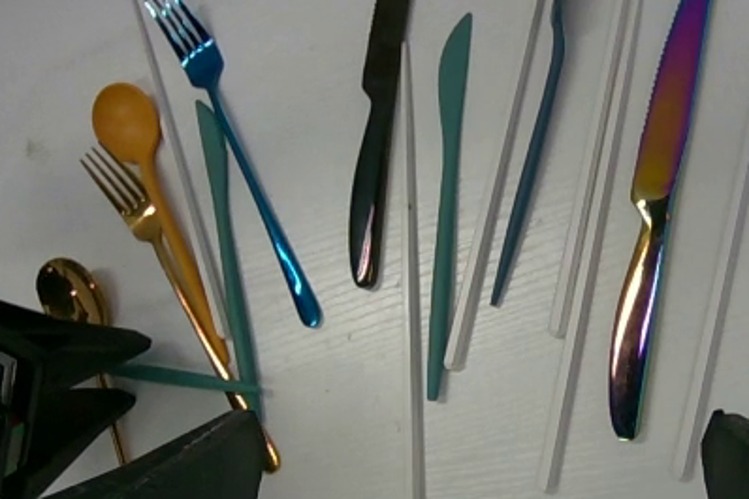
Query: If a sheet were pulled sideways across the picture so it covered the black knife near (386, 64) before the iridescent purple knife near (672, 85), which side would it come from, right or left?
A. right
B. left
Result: B
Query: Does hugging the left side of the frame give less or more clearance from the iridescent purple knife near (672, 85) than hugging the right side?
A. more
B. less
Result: A
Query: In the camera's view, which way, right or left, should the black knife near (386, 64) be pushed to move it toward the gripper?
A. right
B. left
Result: A
